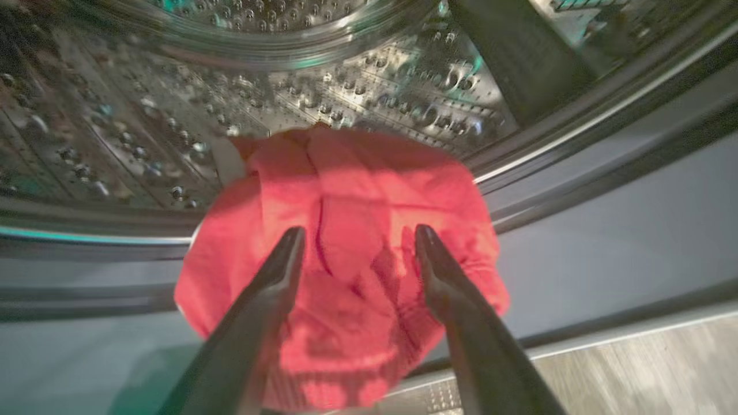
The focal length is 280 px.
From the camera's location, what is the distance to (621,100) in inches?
5.44

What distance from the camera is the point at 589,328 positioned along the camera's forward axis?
0.392 feet

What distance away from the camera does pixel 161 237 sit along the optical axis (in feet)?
0.436

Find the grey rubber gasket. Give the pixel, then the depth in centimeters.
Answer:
(605, 230), 12.4 centimeters

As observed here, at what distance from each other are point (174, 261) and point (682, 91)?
24.7 centimetres

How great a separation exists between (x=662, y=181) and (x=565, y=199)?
0.121 ft

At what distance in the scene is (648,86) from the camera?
0.129 m

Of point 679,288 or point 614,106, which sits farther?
point 614,106

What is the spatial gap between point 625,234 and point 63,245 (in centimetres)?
23.3

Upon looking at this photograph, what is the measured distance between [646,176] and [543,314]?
0.248 feet

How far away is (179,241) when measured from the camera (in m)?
0.136

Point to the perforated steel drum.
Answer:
[346, 98]

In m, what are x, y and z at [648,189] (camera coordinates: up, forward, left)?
(0.004, 0.117, -0.120)

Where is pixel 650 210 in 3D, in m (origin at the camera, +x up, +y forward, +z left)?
(-0.005, 0.115, -0.119)

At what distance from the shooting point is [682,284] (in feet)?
0.331

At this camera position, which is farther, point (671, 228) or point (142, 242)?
point (142, 242)

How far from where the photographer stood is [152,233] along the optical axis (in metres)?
0.131

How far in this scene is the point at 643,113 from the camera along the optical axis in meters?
0.128
